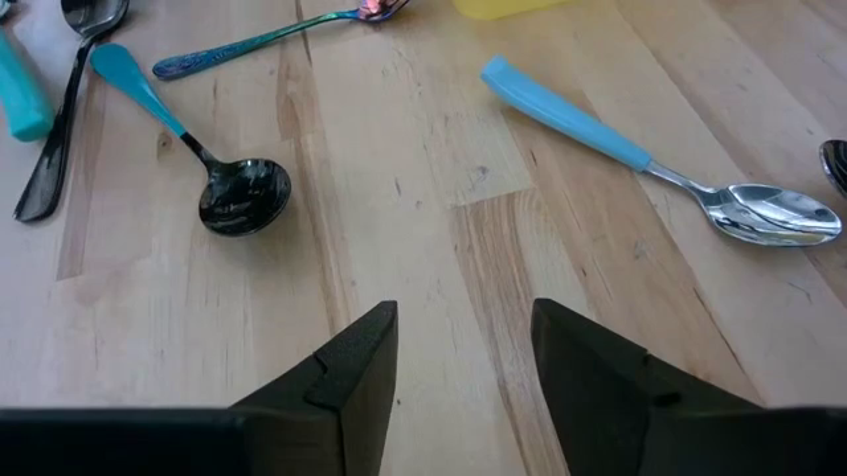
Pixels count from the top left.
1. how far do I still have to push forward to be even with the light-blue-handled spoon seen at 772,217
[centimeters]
That'd be 5.7 cm.
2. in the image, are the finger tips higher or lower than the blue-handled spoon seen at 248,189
The finger tips are lower in the image.
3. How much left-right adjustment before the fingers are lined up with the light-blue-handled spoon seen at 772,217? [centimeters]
Roughly 12.0 cm right for the light-blue-handled spoon seen at 772,217.
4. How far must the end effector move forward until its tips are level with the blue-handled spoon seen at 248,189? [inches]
Estimated 3.3 in.
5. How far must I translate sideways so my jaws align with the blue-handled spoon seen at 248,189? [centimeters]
Looks like 8.8 cm left.
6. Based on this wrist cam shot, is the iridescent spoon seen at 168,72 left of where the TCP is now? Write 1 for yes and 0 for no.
1
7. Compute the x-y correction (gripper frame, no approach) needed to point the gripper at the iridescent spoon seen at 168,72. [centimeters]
To center the iridescent spoon seen at 168,72 on the tool axis, the gripper moves 16.0 cm left and 6.4 cm up.
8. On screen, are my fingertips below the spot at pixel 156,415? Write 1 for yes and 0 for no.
0.
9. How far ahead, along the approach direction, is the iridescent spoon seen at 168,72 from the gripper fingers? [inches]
6.5 in from the fingertips.
